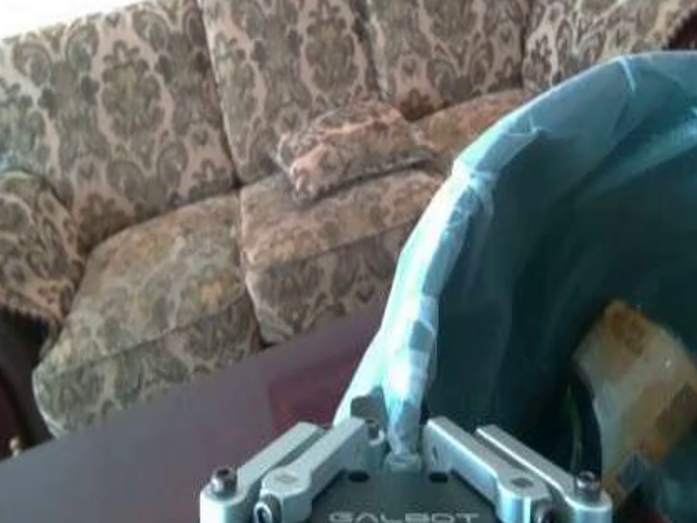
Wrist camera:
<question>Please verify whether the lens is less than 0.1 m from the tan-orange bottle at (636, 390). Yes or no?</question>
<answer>No</answer>
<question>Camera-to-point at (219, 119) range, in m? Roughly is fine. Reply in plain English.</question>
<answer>About 1.8 m from the camera.</answer>
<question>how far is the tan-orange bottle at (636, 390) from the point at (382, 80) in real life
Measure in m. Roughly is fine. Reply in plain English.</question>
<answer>Around 1.7 m.</answer>
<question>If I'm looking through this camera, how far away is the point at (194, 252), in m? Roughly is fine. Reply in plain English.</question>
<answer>1.5 m.</answer>
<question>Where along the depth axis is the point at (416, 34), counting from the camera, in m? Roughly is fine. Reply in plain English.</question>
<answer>Roughly 1.9 m from the viewpoint.</answer>
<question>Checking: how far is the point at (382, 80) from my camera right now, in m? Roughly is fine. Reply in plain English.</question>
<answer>Looks like 1.9 m.</answer>
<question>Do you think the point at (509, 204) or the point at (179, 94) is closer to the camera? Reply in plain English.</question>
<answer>That would be the point at (509, 204).</answer>
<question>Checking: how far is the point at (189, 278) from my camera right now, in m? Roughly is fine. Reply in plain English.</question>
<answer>It's 1.4 m away.</answer>
